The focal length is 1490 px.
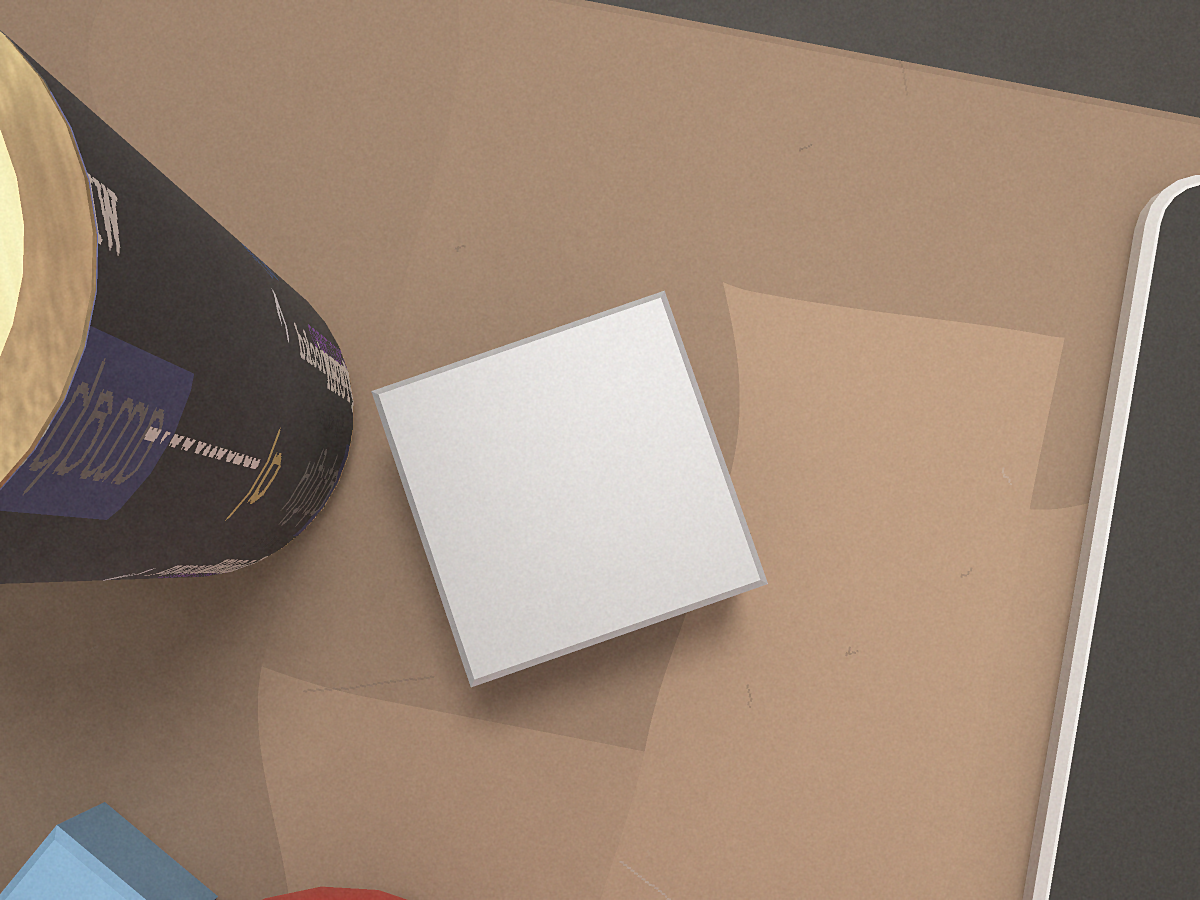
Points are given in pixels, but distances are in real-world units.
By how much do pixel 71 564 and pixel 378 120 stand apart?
0.385 ft

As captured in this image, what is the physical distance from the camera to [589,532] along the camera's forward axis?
20.5cm

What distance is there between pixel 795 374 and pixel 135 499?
0.419 feet

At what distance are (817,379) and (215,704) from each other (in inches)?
4.48

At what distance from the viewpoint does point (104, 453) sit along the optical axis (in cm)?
13.5

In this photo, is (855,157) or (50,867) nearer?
(50,867)

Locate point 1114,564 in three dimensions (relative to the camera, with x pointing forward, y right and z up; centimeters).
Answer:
(23.9, 8.3, -1.8)

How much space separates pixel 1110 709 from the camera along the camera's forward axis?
23.8 cm

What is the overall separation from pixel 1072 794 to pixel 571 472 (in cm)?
9.9

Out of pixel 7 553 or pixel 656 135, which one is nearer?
pixel 7 553

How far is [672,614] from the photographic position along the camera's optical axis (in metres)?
0.20

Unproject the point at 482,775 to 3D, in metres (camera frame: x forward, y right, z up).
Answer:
(0.245, -0.019, -0.054)

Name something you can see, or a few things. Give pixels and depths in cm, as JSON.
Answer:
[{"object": "block", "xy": [568, 488], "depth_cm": 20.5}]

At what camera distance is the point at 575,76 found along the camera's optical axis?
25.4 centimetres

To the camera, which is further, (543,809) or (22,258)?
(543,809)

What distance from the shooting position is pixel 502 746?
24.6 cm

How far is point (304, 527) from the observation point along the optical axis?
9.52 inches

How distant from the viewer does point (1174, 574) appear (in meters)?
0.24
